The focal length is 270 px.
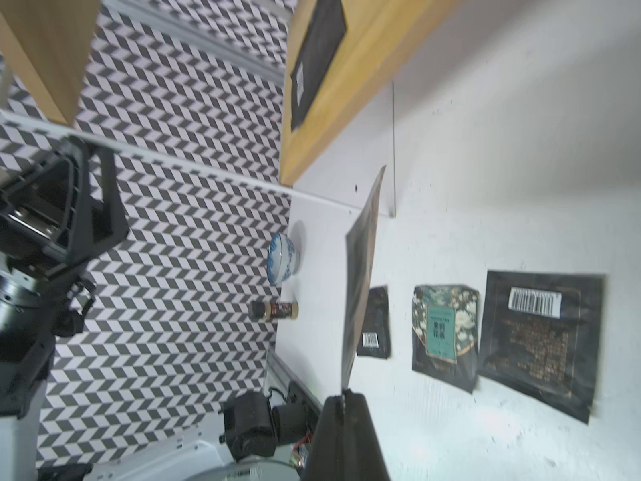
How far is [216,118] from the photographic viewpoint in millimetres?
702

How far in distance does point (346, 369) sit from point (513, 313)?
182mm

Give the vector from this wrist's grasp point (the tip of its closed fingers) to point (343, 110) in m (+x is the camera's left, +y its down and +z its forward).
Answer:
(-0.014, -0.132, 0.082)

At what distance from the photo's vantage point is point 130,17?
62.2 centimetres

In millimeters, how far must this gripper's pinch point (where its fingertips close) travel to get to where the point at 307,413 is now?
419

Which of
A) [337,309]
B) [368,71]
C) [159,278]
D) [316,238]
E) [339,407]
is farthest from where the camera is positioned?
[159,278]

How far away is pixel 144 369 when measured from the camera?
0.619m

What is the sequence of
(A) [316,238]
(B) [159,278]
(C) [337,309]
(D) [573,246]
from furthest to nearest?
(B) [159,278] > (A) [316,238] > (C) [337,309] > (D) [573,246]

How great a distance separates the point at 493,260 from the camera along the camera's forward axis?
0.764 ft

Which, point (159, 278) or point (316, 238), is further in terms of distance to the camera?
point (159, 278)

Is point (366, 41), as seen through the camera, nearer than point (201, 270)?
Yes

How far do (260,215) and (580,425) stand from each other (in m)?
0.688

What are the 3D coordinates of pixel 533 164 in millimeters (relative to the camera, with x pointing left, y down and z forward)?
(-173, -57, 218)

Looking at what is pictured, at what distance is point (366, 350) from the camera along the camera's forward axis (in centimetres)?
35.2

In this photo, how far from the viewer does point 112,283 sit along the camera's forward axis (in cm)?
59.6

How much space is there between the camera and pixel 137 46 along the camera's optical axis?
0.630 meters

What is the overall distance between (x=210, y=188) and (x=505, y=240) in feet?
2.136

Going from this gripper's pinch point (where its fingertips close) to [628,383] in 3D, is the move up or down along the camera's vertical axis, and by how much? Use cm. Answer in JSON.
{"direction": "down", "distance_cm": 2.5}

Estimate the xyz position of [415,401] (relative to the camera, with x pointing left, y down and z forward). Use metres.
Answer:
(-0.101, 0.159, 0.278)

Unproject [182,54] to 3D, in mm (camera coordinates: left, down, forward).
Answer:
(334, -420, 668)

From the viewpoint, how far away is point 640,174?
0.165 metres

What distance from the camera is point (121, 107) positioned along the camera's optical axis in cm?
61.9

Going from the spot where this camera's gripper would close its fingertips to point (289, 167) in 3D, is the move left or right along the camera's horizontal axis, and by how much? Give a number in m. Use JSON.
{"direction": "left", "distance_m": 0.030}

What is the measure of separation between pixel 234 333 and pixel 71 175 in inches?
22.54

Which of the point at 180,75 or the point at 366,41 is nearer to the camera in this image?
the point at 366,41

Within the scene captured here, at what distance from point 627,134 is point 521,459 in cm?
22.3

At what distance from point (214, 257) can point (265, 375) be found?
1.058 ft
